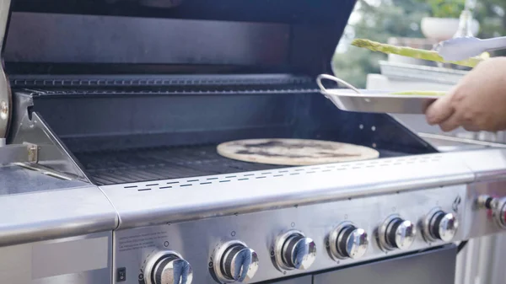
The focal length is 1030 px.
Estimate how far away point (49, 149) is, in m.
1.661
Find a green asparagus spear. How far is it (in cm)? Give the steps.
Location: (412, 52)
Edge pixels: (352, 42), (478, 62)
Size in pixels = sqrt((478 - 352)^2 + (62 - 42)^2) = 128 px
True size ≈ 21.4 cm
Distance from the camera = focal length * true size / size in pixels = 1030 * 21.4 / 128 = 172.2 cm
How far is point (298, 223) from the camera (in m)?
1.667
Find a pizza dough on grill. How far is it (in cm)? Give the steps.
Location: (293, 151)
Edge pixels: (218, 149), (378, 152)
Size in pixels = sqrt((378 - 218)^2 + (152 - 149)^2) = 160 px
True size ≈ 30.2 cm
Distance from the camera = focal length * true size / size in pixels = 1030 * 30.2 / 160 = 194.4 cm
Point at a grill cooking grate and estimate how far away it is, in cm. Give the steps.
Location: (166, 163)
Edge pixels: (83, 165), (401, 155)
Size in pixels = sqrt((401 - 83)^2 + (165 - 155)^2) = 318 px
True size ≈ 56.5 cm
Distance from the camera = focal length * true size / size in pixels = 1030 * 56.5 / 318 = 183.0 cm
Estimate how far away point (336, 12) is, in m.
2.151
